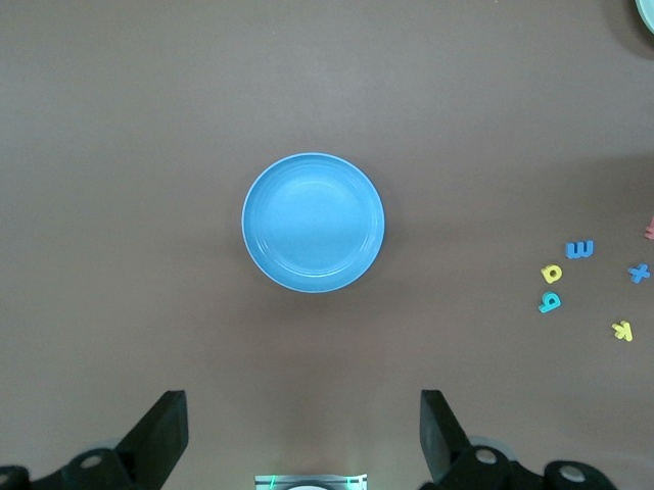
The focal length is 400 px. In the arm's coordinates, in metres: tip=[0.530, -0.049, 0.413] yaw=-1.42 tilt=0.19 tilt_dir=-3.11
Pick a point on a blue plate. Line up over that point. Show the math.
Blue plate: at (312, 208)
Spot straight below the gripper: (328, 212)
Error right in the picture ≈ -0.023 m
Error up in the picture ≈ 0.007 m
Picture right, in the arm's axes = (cos(yaw), sin(yaw)) = (cos(-1.42), sin(-1.42)) = (0.150, -0.989)
Picture up, in the arm's axes = (-sin(yaw), cos(yaw)) = (0.989, 0.150)
Move = error right × picture right + error up × picture up = -0.023 × (0.150, -0.989) + 0.007 × (0.989, 0.150) = (0.003, 0.024) m
Goal = tip + move = (0.530, -0.049) + (0.003, 0.024) = (0.533, -0.025) m
Distance to move = √(0.003² + 0.024²) = 0.024 m
Already lined up (within 0.02 m)? 0.024 ≥ 0.02, so no
